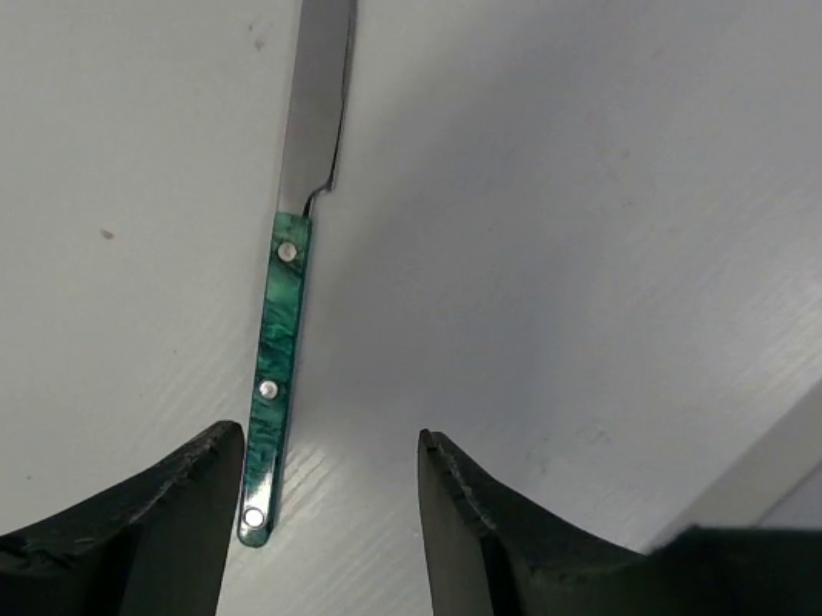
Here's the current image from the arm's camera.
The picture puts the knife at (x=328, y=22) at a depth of 19.0 centimeters.
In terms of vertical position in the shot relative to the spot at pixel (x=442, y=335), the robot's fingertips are further down.
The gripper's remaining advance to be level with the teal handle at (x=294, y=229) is 7.9 centimeters.
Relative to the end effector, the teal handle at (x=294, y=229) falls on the left.
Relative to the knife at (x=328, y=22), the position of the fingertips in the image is lower.
